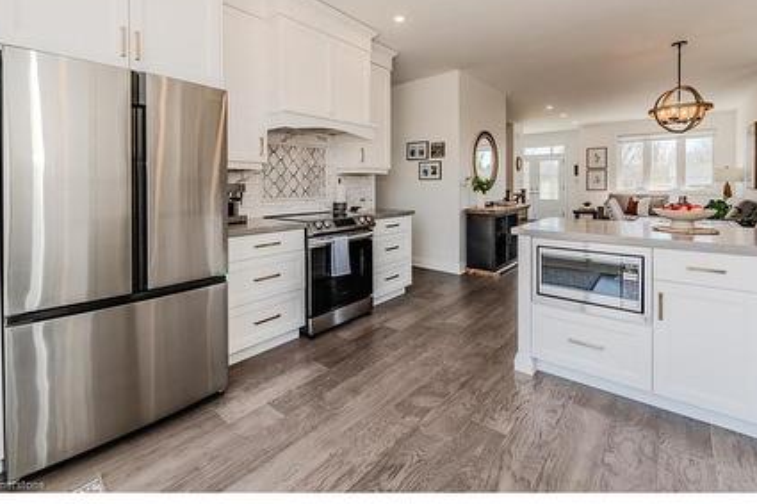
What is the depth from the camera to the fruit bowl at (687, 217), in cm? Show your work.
Edges: (655, 212), (713, 211)
Real size parallel to the image plane ≈ 34.3 cm
Size in the image = sqrt((713 - 655)^2 + (212 - 211)^2) = 58 px
Focal length ≈ 390 px
Depth = focal length * real size / size in the image = 390 * 34.3 / 58 = 230.6 cm
